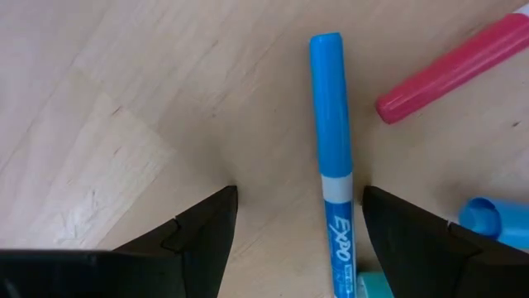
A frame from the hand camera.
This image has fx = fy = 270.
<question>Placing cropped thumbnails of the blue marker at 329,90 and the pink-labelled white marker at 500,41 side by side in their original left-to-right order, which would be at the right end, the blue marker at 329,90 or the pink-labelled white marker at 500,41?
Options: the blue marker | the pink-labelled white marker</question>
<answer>the pink-labelled white marker</answer>
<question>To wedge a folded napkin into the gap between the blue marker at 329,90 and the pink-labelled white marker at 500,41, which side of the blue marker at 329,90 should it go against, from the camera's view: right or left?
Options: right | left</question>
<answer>right</answer>
